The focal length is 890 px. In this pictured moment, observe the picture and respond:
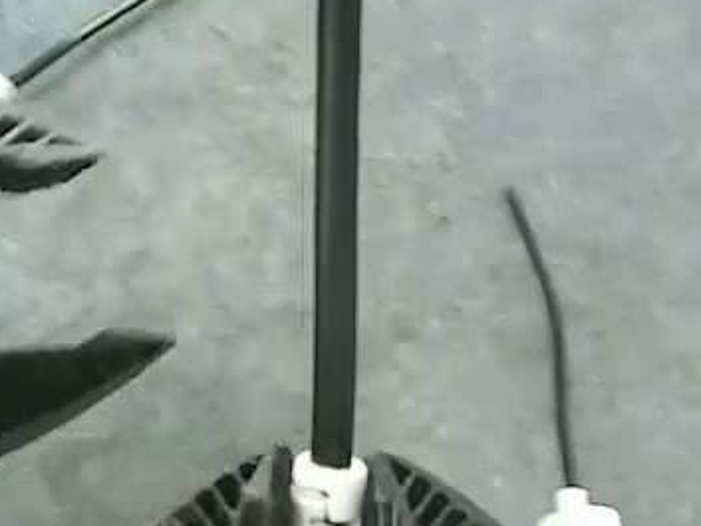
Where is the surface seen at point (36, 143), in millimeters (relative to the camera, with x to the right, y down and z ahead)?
(-56, -21, 165)

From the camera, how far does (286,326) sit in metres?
0.336

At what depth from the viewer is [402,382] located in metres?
0.337

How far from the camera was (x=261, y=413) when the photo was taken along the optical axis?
0.322m

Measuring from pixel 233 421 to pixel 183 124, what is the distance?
122mm

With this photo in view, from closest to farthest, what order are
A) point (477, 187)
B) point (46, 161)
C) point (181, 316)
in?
point (46, 161)
point (181, 316)
point (477, 187)

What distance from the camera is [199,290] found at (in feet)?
1.099

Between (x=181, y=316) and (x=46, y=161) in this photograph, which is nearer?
(x=46, y=161)

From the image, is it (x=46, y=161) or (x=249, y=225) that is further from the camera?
(x=249, y=225)

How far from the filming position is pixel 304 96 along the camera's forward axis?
1.241 feet

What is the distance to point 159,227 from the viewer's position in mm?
342

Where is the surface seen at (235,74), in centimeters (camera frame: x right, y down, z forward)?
(-4.7, -7.8, 37.6)

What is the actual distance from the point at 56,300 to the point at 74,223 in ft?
0.101

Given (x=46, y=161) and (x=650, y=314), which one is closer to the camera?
(x=46, y=161)

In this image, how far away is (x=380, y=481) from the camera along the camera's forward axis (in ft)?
0.375

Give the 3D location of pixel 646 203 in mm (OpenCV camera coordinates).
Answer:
(131, -26, 394)

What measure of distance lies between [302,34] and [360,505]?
0.305m

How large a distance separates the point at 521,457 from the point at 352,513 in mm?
234

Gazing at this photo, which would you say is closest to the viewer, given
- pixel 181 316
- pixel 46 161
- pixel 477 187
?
pixel 46 161

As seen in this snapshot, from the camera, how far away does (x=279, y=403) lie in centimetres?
32.4

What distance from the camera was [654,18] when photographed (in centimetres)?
43.9

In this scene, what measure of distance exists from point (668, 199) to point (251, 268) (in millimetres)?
191

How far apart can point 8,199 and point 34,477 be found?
4.04 inches
